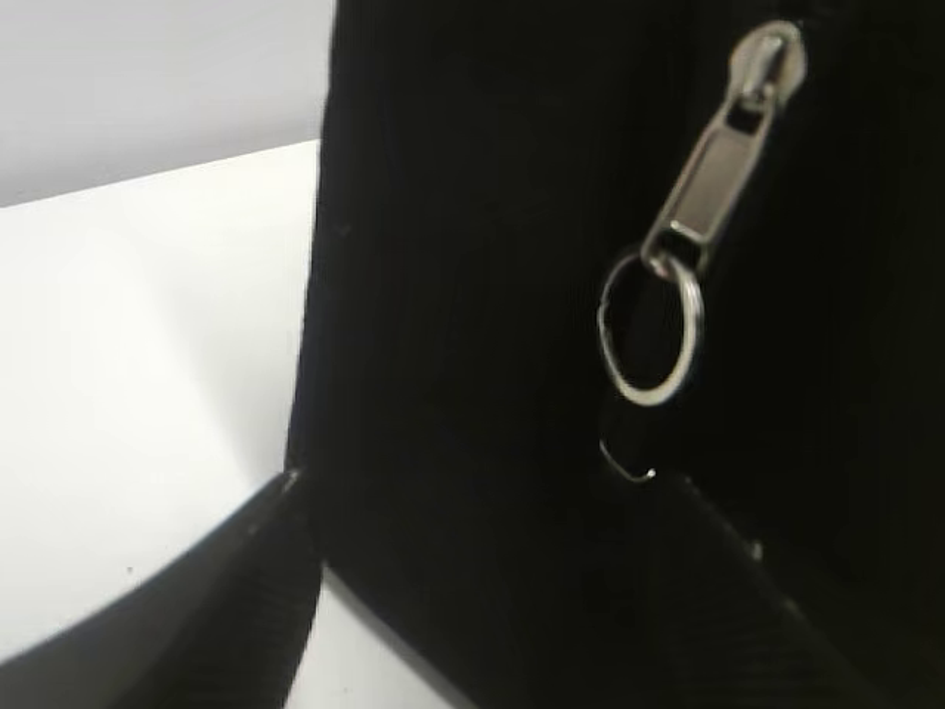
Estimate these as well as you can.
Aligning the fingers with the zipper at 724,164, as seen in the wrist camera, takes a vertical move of 58 mm up.
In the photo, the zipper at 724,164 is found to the right of the gripper.
